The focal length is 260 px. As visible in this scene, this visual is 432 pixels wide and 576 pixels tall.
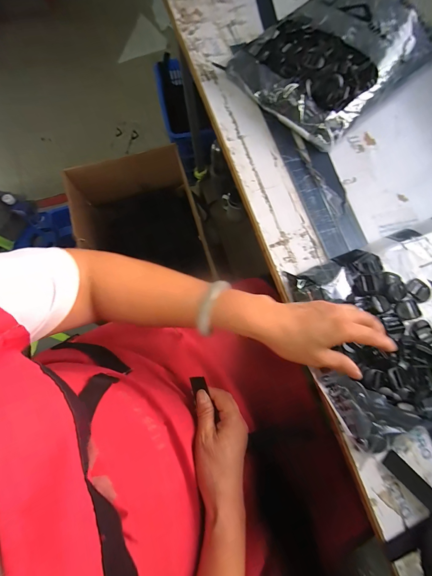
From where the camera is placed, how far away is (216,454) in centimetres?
29.0

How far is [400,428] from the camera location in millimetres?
314

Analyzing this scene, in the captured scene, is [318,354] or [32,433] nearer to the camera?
[32,433]

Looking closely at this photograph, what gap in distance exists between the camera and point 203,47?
0.553 meters

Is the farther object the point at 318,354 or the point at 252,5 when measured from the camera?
the point at 252,5

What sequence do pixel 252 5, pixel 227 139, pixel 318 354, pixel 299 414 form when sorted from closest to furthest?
pixel 318 354 < pixel 299 414 < pixel 227 139 < pixel 252 5

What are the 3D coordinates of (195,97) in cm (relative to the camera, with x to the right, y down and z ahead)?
(-6.4, -66.0, 92.5)

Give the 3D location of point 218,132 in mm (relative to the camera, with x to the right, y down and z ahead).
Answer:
(9, -294, 502)

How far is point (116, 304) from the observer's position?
305 mm

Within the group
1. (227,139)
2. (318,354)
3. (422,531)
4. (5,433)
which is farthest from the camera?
(227,139)

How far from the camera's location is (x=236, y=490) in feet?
0.891

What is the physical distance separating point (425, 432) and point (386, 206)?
14.16 inches

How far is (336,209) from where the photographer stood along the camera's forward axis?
0.437m

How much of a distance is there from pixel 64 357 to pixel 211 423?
0.232m

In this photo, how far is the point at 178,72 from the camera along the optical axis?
119.0 centimetres

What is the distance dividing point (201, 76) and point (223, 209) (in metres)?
0.543

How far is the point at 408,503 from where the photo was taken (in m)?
0.315

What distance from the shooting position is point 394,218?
1.409 ft

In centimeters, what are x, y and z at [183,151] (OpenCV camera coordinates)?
(-12.7, -55.8, 109.4)

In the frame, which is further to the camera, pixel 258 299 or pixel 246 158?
pixel 246 158

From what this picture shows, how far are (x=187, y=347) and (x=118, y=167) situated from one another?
25.47 inches

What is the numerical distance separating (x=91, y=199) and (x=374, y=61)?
2.841 feet

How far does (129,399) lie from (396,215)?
1.650ft
